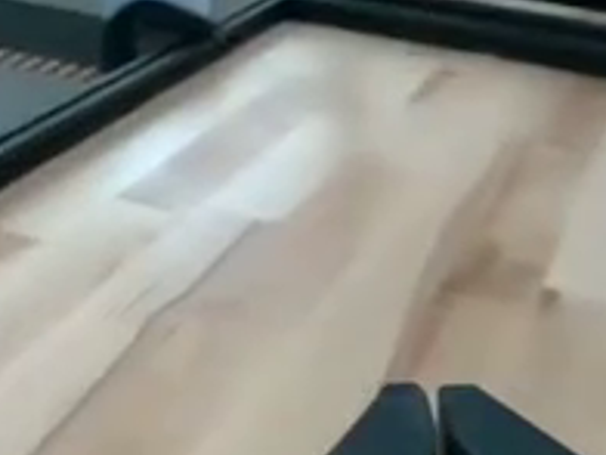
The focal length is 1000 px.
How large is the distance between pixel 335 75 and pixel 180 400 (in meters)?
0.371

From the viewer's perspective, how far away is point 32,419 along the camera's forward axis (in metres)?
0.359

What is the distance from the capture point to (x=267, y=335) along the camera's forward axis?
41.1cm

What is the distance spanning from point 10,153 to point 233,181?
11.5 cm

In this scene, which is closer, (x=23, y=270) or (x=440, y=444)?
(x=440, y=444)

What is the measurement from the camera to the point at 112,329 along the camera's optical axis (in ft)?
1.348

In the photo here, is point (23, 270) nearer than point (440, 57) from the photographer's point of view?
Yes

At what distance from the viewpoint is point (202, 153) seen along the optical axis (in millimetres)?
570

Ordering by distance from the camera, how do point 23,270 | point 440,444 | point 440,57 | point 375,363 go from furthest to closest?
point 440,57, point 23,270, point 375,363, point 440,444

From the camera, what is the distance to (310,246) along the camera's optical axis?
1.577ft

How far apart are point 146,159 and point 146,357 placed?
0.187m

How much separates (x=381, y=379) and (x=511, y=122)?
0.296m

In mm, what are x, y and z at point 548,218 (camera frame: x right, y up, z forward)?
(129, 5, 521)

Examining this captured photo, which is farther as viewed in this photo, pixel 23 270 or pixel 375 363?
pixel 23 270

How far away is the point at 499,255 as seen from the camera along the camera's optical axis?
1.576ft

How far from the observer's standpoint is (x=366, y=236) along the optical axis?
19.28 inches

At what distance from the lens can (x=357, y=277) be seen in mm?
456

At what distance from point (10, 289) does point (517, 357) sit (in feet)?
0.709

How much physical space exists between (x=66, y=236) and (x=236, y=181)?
104 mm

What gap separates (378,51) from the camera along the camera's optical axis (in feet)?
2.459

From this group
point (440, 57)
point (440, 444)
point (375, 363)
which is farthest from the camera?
point (440, 57)

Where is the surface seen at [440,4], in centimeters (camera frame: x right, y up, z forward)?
(11.2, 17.9, 81.0)

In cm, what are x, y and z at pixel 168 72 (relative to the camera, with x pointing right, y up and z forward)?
(-8.6, 10.0, 65.6)
